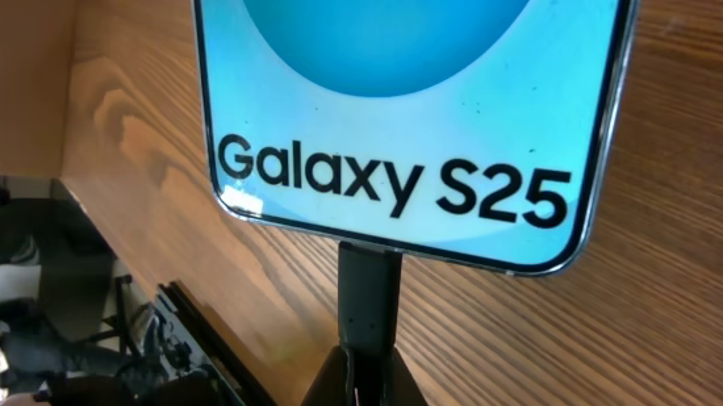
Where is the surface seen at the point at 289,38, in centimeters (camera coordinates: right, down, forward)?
(-1.2, -2.7, 7.0)

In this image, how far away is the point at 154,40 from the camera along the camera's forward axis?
0.48 m

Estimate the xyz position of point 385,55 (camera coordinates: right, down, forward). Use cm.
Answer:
(0.4, -2.2, 6.5)

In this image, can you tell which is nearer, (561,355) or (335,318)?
(561,355)

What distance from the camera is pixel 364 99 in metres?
0.07

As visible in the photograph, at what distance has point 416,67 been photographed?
63 mm

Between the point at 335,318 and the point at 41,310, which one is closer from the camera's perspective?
the point at 335,318

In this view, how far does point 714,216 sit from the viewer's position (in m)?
0.18

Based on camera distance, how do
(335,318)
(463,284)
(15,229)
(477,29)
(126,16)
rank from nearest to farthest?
(477,29)
(463,284)
(335,318)
(126,16)
(15,229)

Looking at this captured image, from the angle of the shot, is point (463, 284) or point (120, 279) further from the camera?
point (120, 279)

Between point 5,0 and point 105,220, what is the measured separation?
12.70 inches

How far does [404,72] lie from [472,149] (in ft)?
0.05

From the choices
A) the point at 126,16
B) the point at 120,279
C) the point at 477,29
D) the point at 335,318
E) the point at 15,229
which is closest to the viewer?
the point at 477,29

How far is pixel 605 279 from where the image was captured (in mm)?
206

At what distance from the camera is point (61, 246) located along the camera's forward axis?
1.23 metres

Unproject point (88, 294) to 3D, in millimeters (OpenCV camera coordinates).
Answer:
(-1518, 513, 2363)

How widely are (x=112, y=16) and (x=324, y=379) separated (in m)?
0.63

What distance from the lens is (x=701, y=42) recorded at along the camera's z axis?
17.9cm

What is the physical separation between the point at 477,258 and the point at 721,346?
18.4 centimetres

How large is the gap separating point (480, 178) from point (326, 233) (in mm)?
30

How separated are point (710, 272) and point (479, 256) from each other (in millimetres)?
175

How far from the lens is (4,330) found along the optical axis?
1908 millimetres

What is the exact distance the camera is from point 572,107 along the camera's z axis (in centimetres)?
5.6
